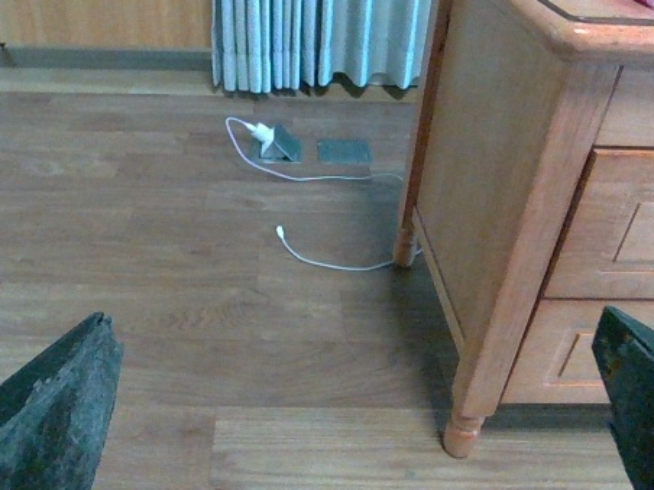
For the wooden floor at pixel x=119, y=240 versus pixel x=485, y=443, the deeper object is the wooden floor at pixel x=119, y=240.
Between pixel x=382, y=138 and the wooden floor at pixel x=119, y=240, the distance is 27.1 in.
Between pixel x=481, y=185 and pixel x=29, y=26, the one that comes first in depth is pixel x=481, y=185.
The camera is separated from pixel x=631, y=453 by 3.7 in.
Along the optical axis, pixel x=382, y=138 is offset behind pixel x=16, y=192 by 12.3 in.
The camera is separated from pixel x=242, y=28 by 55.9 in.
